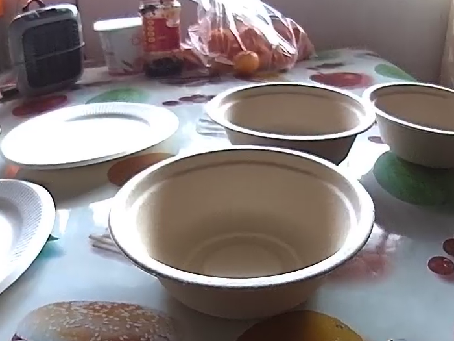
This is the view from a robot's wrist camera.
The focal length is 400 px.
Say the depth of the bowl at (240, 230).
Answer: 24.8 centimeters
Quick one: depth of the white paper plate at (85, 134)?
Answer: 39.5 centimeters
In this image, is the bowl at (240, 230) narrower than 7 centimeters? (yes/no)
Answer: no
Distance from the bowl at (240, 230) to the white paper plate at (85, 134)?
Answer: 23.1 centimeters
